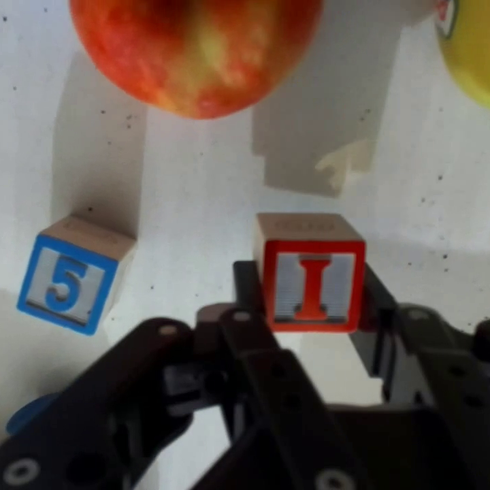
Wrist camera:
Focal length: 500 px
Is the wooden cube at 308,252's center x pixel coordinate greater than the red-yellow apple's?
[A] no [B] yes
[B]
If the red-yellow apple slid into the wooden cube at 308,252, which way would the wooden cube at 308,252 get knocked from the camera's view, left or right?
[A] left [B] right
[B]
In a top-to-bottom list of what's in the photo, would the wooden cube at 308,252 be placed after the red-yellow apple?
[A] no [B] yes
[B]
